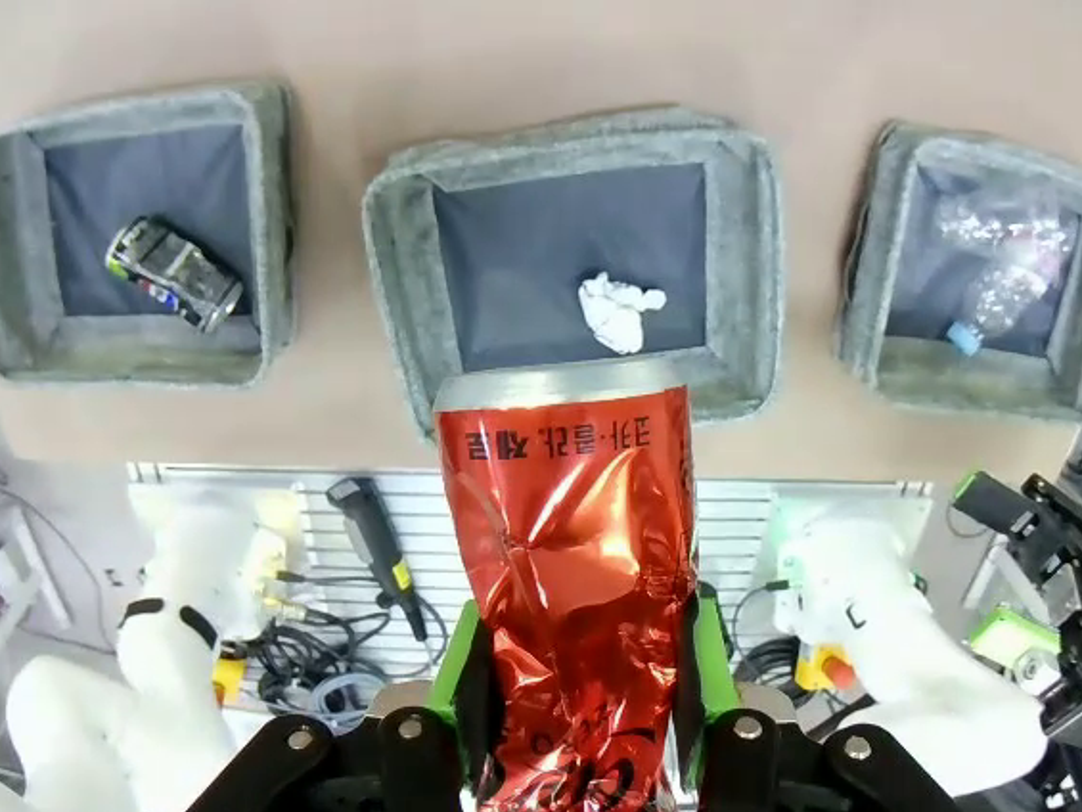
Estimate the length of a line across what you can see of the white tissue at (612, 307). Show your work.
Real size ≈ 5.4 cm
Edges: (579, 289), (639, 322)
Size in the image = √((639 − 579)² + (322 − 289)²) = 68 px
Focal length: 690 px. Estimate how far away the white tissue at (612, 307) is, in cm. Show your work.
Distance from the camera = focal length × real size ÷ size in the image = 690 × 5.4 ÷ 68 = 54.8 cm
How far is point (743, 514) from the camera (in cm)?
78.0
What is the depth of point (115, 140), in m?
0.419
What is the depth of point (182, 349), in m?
0.508
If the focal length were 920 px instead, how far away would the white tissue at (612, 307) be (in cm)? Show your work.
Distance from the camera = focal length × real size ÷ size in the image = 920 × 5.4 ÷ 68 = 73.1 cm
